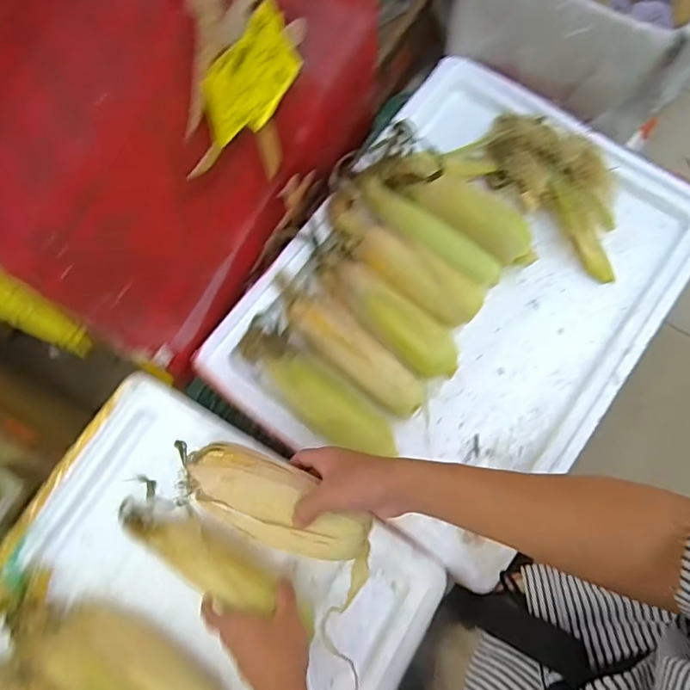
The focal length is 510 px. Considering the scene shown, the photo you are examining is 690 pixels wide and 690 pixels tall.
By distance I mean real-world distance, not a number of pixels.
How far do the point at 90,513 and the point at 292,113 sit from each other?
562 millimetres

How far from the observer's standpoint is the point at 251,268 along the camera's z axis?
0.672 meters

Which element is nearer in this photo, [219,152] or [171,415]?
[219,152]

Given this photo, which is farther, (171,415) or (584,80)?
(584,80)

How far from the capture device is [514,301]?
0.684 m

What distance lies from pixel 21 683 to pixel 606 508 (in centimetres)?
57.0

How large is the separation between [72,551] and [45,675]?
121 millimetres

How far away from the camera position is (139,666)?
1.739 ft

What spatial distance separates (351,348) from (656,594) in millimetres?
375

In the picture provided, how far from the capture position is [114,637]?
53.3cm

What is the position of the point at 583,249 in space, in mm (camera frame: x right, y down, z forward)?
(319, -127, 677)

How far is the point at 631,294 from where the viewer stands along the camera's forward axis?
66.1cm

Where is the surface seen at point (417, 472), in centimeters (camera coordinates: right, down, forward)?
(6.5, 11.4, 45.3)

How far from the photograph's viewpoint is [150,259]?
0.457 m

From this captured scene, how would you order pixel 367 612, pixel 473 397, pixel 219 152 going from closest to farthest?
pixel 219 152 < pixel 367 612 < pixel 473 397

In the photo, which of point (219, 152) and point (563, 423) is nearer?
point (219, 152)

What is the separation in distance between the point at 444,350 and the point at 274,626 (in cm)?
35.2

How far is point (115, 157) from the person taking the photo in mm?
358

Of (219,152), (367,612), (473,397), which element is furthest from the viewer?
(473,397)

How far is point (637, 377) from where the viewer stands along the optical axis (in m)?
1.374

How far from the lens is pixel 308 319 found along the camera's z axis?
0.633 m

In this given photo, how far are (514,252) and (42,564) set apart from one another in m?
0.683

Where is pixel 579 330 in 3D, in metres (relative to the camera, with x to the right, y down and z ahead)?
(0.309, -0.019, 0.666)
